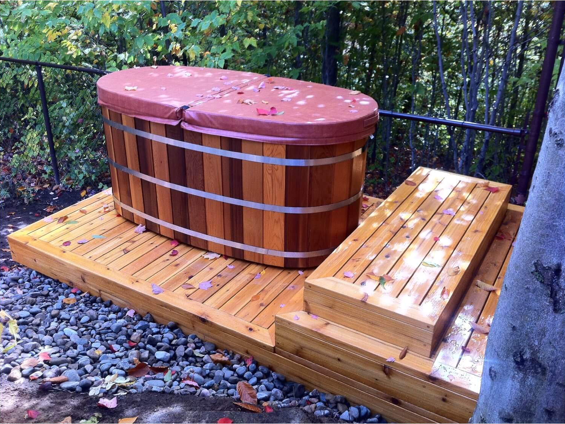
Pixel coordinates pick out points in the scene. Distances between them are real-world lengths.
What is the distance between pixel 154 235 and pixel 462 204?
85.0 inches

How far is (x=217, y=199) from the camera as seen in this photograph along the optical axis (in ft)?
10.0

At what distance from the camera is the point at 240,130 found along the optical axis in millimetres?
2752

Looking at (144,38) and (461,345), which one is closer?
(461,345)

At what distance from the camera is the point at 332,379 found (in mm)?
2469

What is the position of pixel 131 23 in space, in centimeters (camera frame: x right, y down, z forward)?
(-144, -180, 469)

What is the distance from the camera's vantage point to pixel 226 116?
2.76 m

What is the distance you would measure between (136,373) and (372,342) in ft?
3.95

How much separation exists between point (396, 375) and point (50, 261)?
2.39 meters

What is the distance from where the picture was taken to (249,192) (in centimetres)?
292

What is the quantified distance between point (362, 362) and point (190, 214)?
152cm

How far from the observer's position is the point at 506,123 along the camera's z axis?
4917 millimetres

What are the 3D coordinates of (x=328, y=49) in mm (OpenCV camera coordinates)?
(481, -1688, 5109)

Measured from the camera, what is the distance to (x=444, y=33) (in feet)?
16.3

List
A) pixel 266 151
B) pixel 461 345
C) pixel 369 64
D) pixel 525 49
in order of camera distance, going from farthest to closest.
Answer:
pixel 369 64, pixel 525 49, pixel 266 151, pixel 461 345

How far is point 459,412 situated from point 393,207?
1.48 m

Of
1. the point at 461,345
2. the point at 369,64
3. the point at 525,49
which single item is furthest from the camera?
the point at 369,64

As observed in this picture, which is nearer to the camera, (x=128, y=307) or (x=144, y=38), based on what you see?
(x=128, y=307)

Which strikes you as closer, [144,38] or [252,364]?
[252,364]

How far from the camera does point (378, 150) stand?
5464 millimetres

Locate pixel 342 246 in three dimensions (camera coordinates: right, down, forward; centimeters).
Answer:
(34, 20, 280)

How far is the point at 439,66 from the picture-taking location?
4.76 meters

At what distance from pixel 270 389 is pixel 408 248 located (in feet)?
3.56
